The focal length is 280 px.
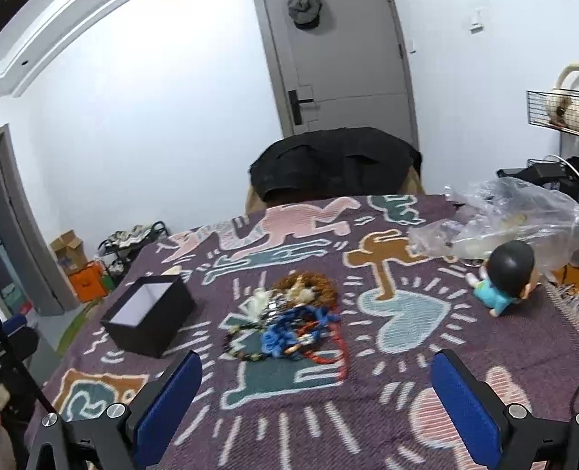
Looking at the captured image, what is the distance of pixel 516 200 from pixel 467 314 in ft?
0.697

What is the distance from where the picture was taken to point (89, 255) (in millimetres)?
2149

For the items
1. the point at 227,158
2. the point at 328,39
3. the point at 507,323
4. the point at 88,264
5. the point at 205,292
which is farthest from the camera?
the point at 88,264

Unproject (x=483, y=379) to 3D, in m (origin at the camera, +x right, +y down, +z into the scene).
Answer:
(0.177, 0.127, 0.180)

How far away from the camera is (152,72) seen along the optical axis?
59.95 inches

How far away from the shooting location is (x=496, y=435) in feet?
0.139

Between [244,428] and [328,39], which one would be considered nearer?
[244,428]

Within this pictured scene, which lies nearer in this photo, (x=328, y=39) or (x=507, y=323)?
(x=507, y=323)

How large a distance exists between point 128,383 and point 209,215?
1.764 metres

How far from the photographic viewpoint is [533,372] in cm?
16.2

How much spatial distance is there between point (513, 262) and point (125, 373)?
0.493 m

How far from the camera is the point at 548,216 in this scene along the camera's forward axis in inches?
9.64

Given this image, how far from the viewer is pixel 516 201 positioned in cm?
31.3

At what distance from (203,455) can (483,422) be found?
24.0cm

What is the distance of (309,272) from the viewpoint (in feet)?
1.379

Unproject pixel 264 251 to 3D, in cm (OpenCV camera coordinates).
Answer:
(-4.8, 3.0, 52.1)

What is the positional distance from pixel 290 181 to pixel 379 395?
63.6cm

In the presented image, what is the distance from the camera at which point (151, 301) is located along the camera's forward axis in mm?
435

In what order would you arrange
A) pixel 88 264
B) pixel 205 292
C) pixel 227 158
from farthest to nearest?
pixel 88 264, pixel 227 158, pixel 205 292

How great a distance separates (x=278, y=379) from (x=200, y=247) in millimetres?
425

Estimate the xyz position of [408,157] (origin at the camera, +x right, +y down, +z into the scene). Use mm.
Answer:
(331, -231, 721)

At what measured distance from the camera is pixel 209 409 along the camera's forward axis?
23.1cm

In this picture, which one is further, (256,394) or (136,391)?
(136,391)
